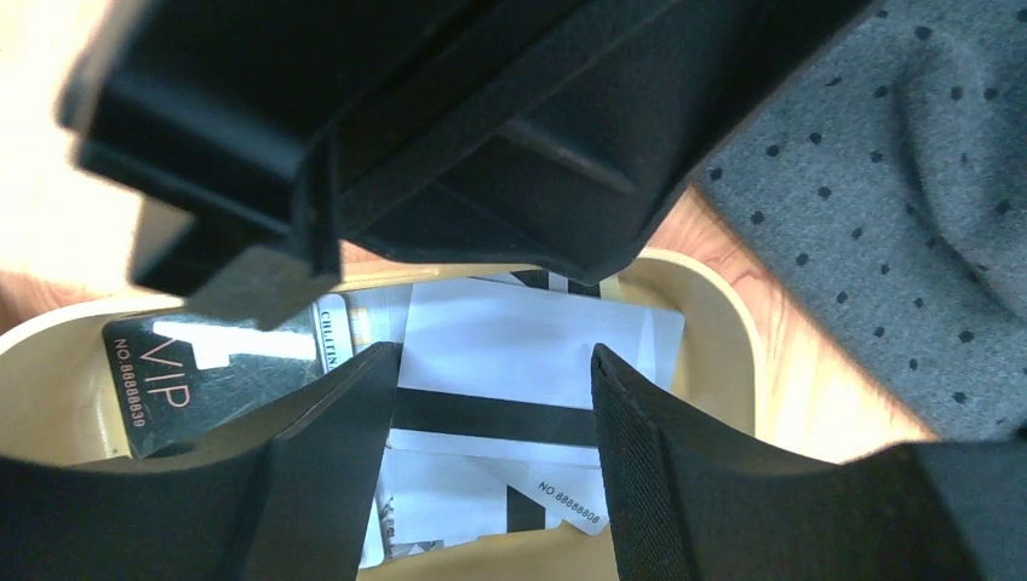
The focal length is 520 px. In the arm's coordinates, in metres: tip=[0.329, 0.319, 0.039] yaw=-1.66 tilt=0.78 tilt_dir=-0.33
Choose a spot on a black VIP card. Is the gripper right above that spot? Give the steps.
Black VIP card: pixel (201, 368)
Spot straight below the gripper: (483, 349)
Offset right in the image ≈ -0.079 m
Offset up in the image ≈ -0.003 m
Image right, in the arm's axes = (cos(yaw), sin(yaw)) = (cos(-1.66), sin(-1.66)) = (-0.089, -0.996)
Image up, in the arm's axes = (-sin(yaw), cos(yaw)) = (0.996, -0.089)
Move = offset right × image right + offset up × image up = -0.079 × (-0.089, -0.996) + (-0.003) × (0.996, -0.089) = (0.004, 0.079) m
Goal = tip + move = (0.329, 0.319) + (0.004, 0.079) = (0.333, 0.398) m
Distance to move = √(0.004² + 0.079²) = 0.079 m
Lined up (within 0.02 m)? 0.079 ≥ 0.02, so no
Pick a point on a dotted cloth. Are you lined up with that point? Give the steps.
Dotted cloth: pixel (865, 184)
Spot straight below the gripper: (483, 349)
Offset right in the image ≈ 0.125 m
Offset up in the image ≈ 0.051 m
Image right, in the arm's axes = (cos(yaw), sin(yaw)) = (cos(-1.66), sin(-1.66)) = (-0.089, -0.996)
Image up, in the arm's axes = (-sin(yaw), cos(yaw)) = (0.996, -0.089)
Move = offset right × image right + offset up × image up = 0.125 × (-0.089, -0.996) + 0.051 × (0.996, -0.089) = (0.040, -0.129) m
Goal = tip + move = (0.329, 0.319) + (0.040, -0.129) = (0.369, 0.190) m
Distance to move = √(0.040² + (-0.129)²) = 0.135 m
Lined up (within 0.02 m)? 0.135 ≥ 0.02, so no
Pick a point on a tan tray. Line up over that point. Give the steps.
Tan tray: pixel (62, 429)
Spot straight below the gripper: (483, 349)
Offset right in the image ≈ -0.113 m
Offset up in the image ≈ -0.017 m
Image right, in the arm's axes = (cos(yaw), sin(yaw)) = (cos(-1.66), sin(-1.66)) = (-0.089, -0.996)
Image up, in the arm's axes = (-sin(yaw), cos(yaw)) = (0.996, -0.089)
Move = offset right × image right + offset up × image up = -0.113 × (-0.089, -0.996) + (-0.017) × (0.996, -0.089) = (-0.007, 0.114) m
Goal = tip + move = (0.329, 0.319) + (-0.007, 0.114) = (0.322, 0.433) m
Distance to move = √((-0.007)² + 0.114²) = 0.114 m
Lined up before the move (within 0.02 m)? 0.114 ≥ 0.02, so no
